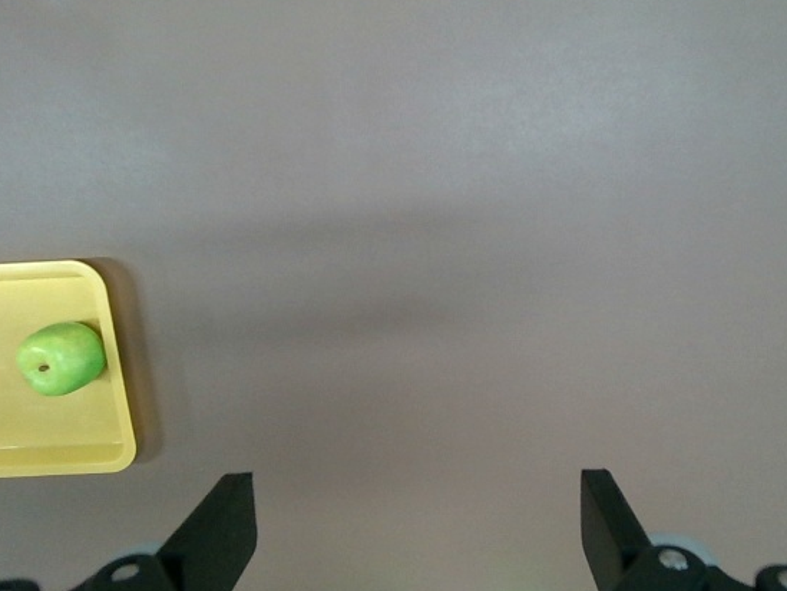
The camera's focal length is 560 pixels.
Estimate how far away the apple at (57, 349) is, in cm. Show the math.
Actual size ~ 7.7 cm
Opposite edges: (46, 326), (77, 389)
Apparent size = sqrt((77 - 46)**2 + (389 - 326)**2) = 70 px
Depth = focal length * actual size / apparent size = 560 * 7.7 / 70 = 61.6 cm
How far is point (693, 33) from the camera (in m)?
0.577
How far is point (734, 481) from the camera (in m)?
0.689
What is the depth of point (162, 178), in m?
0.623
